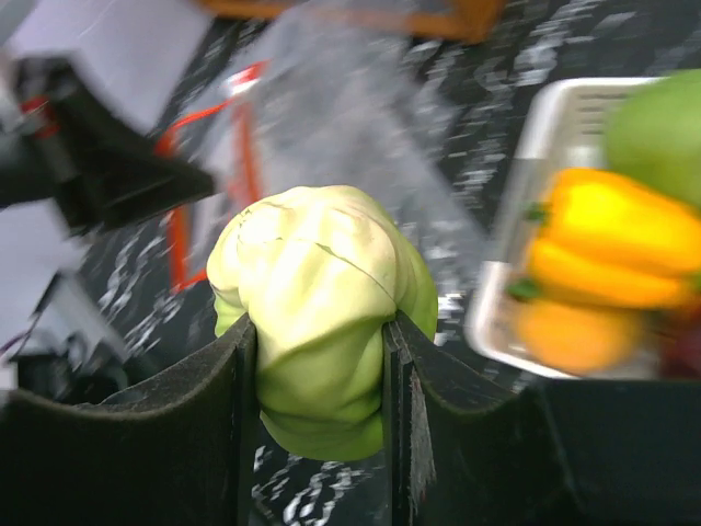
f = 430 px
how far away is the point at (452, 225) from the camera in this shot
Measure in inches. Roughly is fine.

16 inches

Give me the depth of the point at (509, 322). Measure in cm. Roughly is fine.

31 centimeters

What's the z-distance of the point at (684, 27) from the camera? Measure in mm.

356 millimeters

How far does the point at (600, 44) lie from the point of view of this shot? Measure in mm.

386 millimeters

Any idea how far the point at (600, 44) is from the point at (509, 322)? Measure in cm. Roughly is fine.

28 centimeters

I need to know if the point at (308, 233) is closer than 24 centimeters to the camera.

yes

